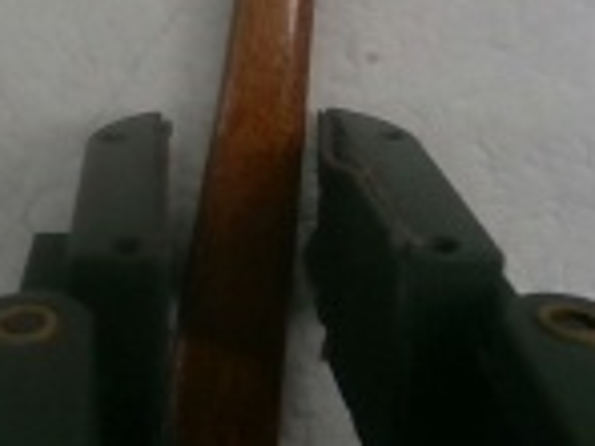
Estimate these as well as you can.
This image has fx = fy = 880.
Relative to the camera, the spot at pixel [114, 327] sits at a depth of 0.070 metres.
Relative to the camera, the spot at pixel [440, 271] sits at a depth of 0.072 metres.
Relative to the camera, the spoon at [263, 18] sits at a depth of 0.089 metres.
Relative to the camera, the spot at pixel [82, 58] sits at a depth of 0.106 metres.
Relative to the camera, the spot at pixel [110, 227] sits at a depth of 0.074 metres.
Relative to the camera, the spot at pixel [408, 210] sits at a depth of 0.077 metres.
